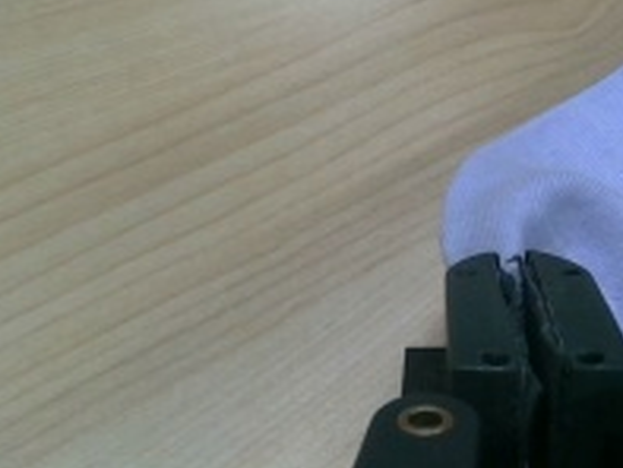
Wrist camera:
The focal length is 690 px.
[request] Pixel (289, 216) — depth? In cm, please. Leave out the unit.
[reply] 20.1
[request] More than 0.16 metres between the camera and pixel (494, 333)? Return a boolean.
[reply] false
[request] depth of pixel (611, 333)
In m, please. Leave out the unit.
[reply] 0.077
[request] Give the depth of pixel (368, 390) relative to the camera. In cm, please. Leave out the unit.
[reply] 17.3
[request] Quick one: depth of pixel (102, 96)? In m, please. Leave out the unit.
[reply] 0.224
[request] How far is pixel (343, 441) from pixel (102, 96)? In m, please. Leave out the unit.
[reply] 0.128
